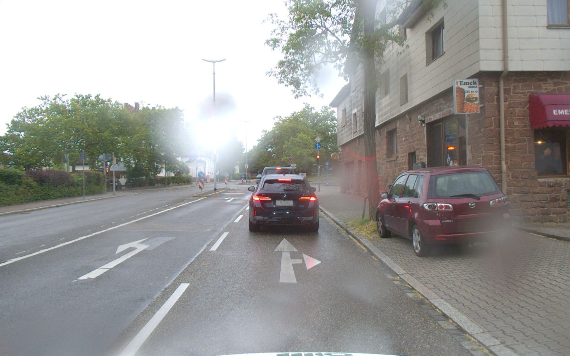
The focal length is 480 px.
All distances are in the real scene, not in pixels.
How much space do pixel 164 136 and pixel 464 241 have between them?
196 ft

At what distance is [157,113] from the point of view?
63824mm

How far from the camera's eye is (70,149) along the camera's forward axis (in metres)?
59.3

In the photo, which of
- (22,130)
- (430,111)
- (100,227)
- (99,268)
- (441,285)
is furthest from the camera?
(22,130)

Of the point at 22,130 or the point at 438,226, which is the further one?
the point at 22,130

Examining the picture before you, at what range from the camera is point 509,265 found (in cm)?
744

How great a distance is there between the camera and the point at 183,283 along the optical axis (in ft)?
21.8

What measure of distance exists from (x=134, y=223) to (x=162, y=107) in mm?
52037

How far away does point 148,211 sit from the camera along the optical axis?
18.8 meters

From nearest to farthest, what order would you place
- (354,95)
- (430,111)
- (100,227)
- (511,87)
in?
(511,87) → (100,227) → (430,111) → (354,95)

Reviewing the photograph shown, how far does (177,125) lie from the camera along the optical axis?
65.6 metres

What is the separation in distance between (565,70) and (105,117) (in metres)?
57.9

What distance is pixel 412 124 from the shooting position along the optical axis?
18.7 meters

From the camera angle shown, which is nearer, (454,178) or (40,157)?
(454,178)

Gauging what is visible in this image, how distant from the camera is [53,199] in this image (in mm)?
31396

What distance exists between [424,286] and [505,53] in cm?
720

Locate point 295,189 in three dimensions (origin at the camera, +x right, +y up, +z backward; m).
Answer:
(0.15, -0.34, -12.21)

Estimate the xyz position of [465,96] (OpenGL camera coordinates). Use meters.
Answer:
(4.63, 1.97, -12.63)

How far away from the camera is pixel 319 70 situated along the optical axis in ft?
53.2

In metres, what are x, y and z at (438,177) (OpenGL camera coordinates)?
(2.55, -0.04, -8.22)

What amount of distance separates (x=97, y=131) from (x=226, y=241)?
2131 inches

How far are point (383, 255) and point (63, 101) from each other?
59.5 metres

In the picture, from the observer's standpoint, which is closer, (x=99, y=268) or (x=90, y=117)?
(x=99, y=268)
